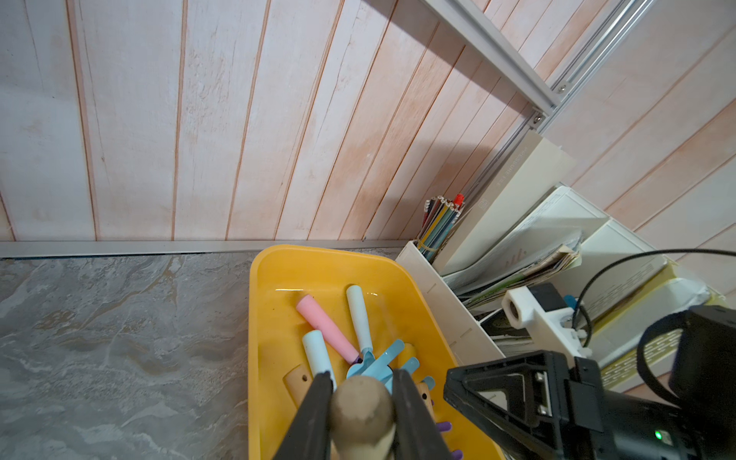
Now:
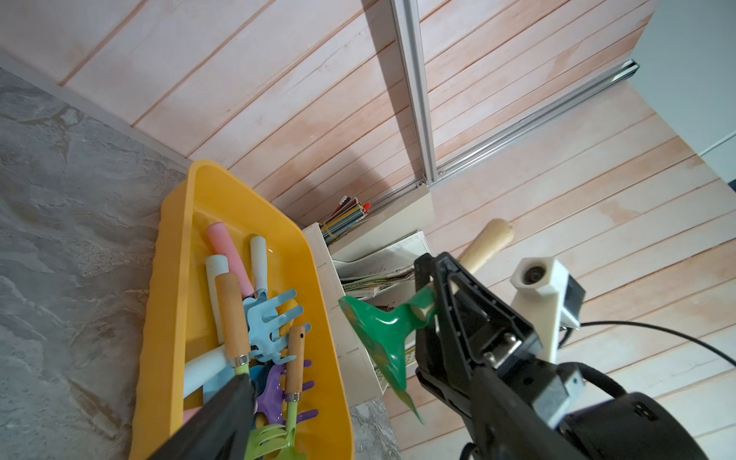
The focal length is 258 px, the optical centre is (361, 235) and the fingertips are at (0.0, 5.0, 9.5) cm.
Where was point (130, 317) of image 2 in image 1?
[243, 432]
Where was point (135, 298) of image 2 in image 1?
[245, 408]
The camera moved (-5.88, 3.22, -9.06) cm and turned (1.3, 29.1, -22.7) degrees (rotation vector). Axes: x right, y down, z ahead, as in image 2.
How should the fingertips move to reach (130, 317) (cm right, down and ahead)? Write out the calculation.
Same point in image 1: (243, 432)
Lens distortion: small
Corrected for the turn = (243, 432) rotated by (-1.3, -29.1, 22.7) degrees = (-146, 442)
Disparity in x = -146 − 130 = -276 px
Pixels from centre = -146 − 361 = -507 px
Depth = (focal length × move right − pixels from centre × move ahead) ÷ disparity = (258 × (-5.88) − (-507) × (-9.06)) ÷ (-276) = (-1517.04 − 4593.42) ÷ (-276) = -6110.46 ÷ (-276) = 22.1 cm
Right of the camera ≈ -19.9 cm
Down from the camera ≈ 6.6 cm
Offset = (right, down, depth) − fingertips = (-19.9, 6.6, 22.1) − (0.0, 5.0, 9.5) = (-19.9, 1.6, 12.6) cm
If I closed now, would that point be between the fingertips? no
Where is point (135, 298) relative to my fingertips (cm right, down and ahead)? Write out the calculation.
Same point in image 1: (245, 408)
Lens distortion: small
Corrected for the turn = (245, 408) rotated by (-1.3, -29.1, 22.7) degrees = (-116, 400)
Disparity in x = -116 − 135 = -251 px
Pixels from centre = -116 − 361 = -477 px
Depth = (focal length × move right − pixels from centre × move ahead) ÷ disparity = (258 × (-5.88) − (-477) × (-9.06)) ÷ (-251) = (-1517.04 − 4321.62) ÷ (-251) = -5838.66 ÷ (-251) = 23.3 cm
Right of the camera ≈ -20.4 cm
Down from the camera ≈ 5.3 cm
Offset = (right, down, depth) − fingertips = (-20.4, 5.3, 23.3) − (0.0, 5.0, 9.5) = (-20.4, 0.3, 13.8) cm
If I closed now, would that point be between the fingertips? no
